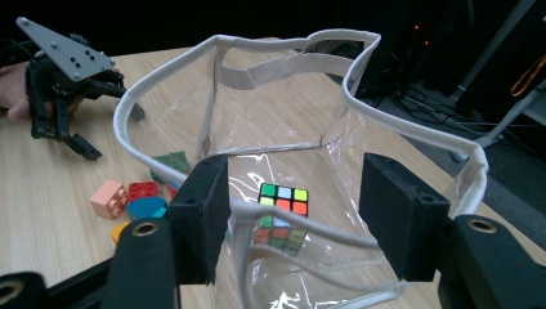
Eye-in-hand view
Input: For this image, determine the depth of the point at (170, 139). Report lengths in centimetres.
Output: about 42.2cm
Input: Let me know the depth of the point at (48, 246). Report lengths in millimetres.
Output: about 288mm
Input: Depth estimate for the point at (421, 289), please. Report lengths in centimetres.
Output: about 32.8cm
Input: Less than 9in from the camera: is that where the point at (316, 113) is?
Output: no
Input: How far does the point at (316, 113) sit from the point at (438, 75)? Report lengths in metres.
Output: about 1.913m
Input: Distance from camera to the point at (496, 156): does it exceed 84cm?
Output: yes
